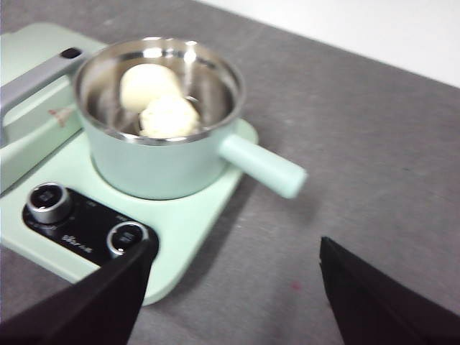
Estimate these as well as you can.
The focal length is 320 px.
> How much should the end effector move right or left, up or down, and forward or back to get to the round bun located at (169, 116), in centimeters?
6.4 cm left, then 0.9 cm up, then 20.6 cm forward
> State whether the smooth bun located at (147, 82) appears left or right of the gripper.
Left
> If the hand keeps moving straight where it points, how far until the fingertips are level with the smooth bun located at (147, 82), in centimeters?
23.9 cm
> From what the wrist cam shows, up or down to be dead-on the smooth bun located at (147, 82)?
Up
